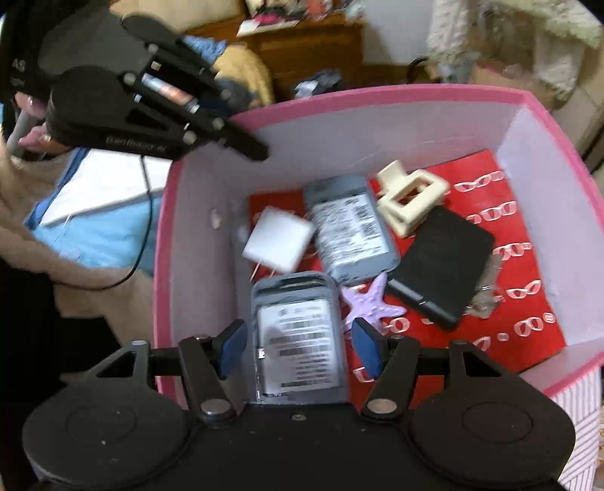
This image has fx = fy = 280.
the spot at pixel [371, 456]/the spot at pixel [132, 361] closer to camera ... The spot at pixel [371, 456].
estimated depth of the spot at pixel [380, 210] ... 22.5 centimetres.
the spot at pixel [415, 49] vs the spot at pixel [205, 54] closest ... The spot at pixel [205, 54].
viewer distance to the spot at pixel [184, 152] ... 14.2 centimetres.
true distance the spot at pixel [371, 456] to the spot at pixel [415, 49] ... 169.5 centimetres.
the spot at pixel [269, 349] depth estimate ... 18.5 centimetres.
